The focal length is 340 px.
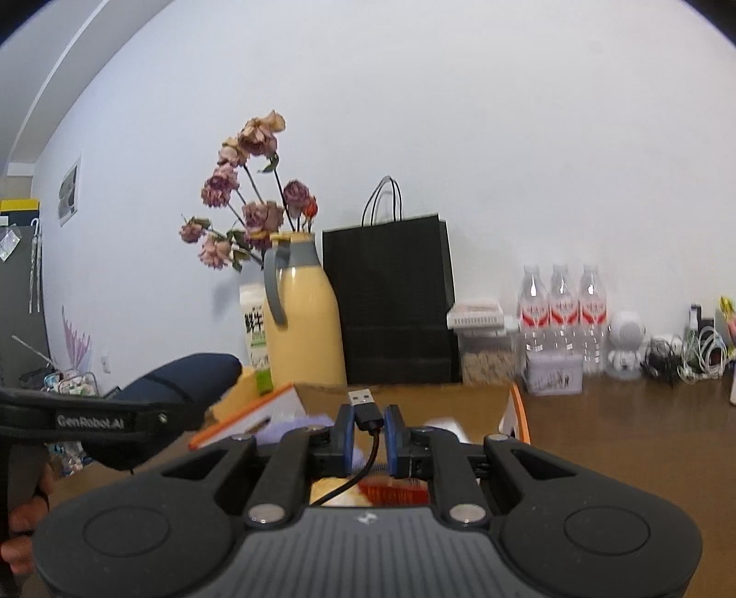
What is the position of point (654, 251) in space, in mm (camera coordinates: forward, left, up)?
(522, -608, 171)

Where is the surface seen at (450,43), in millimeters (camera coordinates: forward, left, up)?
(583, -196, 693)

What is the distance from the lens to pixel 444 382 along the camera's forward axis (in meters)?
0.621

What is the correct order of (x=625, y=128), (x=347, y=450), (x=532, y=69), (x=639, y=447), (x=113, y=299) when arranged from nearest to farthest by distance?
(x=347, y=450) < (x=639, y=447) < (x=625, y=128) < (x=532, y=69) < (x=113, y=299)

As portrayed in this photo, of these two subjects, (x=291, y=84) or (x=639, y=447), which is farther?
(x=291, y=84)

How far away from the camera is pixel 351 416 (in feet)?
0.401

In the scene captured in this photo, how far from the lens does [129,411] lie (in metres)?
0.129

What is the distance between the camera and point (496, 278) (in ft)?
2.202

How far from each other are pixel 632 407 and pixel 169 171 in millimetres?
1415

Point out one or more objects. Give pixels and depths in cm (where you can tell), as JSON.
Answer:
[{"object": "black USB cable", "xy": [366, 410]}, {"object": "brown table", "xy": [621, 437], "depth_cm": 34.3}, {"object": "box", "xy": [518, 410], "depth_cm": 33.5}, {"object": "pouch", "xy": [184, 382]}]

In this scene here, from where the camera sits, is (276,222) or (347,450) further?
(276,222)

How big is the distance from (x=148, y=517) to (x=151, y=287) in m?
1.296

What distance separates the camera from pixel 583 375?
59.2 cm

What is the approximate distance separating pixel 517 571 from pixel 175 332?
1234 millimetres

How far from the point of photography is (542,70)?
1.724 feet

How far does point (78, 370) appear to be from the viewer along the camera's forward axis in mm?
1502

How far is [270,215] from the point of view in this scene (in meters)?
0.611

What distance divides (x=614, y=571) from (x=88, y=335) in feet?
6.683
